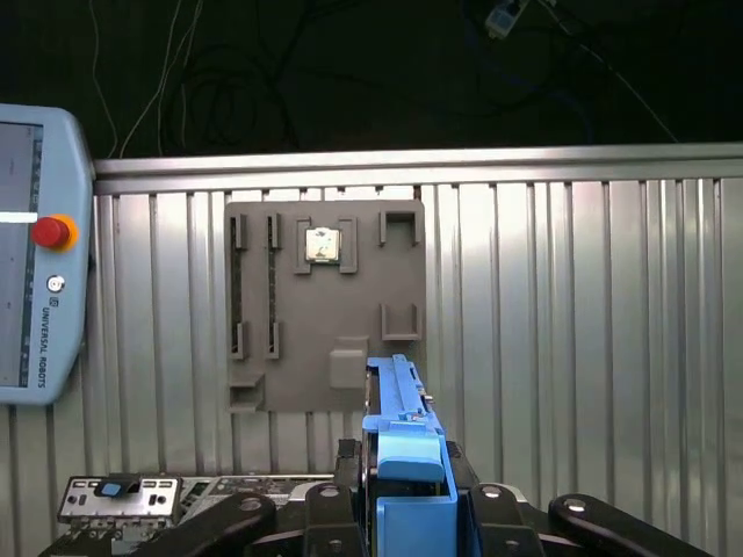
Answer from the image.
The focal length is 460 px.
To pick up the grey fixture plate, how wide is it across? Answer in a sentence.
The width across the grey fixture plate works out to 20.0 cm.
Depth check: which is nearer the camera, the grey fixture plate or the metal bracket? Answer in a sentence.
Weighing the grey fixture plate against the metal bracket for camera distance, the nearer is the metal bracket.
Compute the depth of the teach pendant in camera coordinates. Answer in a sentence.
The depth of the teach pendant is 44.8 cm.
